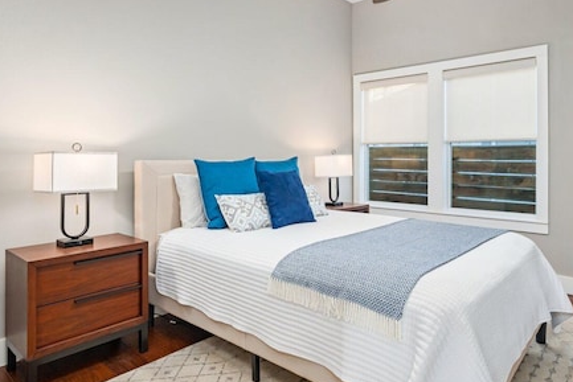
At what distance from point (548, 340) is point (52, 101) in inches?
138

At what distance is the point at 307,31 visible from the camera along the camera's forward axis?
4332 mm

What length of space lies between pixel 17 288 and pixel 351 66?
399cm

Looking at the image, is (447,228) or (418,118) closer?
(447,228)

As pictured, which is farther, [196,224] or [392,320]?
[196,224]

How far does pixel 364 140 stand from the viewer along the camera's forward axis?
4976 mm

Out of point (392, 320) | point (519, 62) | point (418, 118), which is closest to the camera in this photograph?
point (392, 320)

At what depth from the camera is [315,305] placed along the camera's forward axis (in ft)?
6.05

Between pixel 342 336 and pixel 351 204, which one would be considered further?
pixel 351 204

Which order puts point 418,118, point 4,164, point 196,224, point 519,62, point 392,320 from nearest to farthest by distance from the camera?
point 392,320, point 4,164, point 196,224, point 519,62, point 418,118

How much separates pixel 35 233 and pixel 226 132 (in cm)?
162

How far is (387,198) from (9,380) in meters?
3.78

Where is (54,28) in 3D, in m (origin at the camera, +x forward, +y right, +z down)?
(2.63, -1.45, -1.03)

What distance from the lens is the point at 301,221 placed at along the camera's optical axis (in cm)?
303

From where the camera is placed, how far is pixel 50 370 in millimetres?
2481

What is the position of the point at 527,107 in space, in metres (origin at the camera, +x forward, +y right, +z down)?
(3.59, 2.26, -0.78)

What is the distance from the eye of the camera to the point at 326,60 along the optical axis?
4589 millimetres

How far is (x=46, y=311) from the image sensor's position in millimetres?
2271

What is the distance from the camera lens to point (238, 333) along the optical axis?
230cm

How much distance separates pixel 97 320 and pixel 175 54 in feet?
6.53

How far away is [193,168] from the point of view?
325cm

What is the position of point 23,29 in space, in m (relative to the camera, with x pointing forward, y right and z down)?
(2.51, -1.56, -0.97)

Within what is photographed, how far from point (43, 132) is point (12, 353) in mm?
1280
